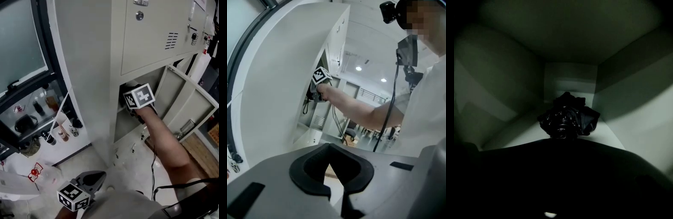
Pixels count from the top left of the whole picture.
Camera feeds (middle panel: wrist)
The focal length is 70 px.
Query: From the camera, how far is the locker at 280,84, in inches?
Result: 6.8 in or so.
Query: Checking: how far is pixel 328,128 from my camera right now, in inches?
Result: The camera is 19.1 in from pixel 328,128.
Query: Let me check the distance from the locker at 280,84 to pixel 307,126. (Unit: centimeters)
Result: That's roughly 37.5 cm.
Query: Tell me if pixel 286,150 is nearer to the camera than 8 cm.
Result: nope
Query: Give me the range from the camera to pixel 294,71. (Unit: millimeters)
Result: 178 mm from the camera.
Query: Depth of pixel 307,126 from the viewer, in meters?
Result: 0.481 m.
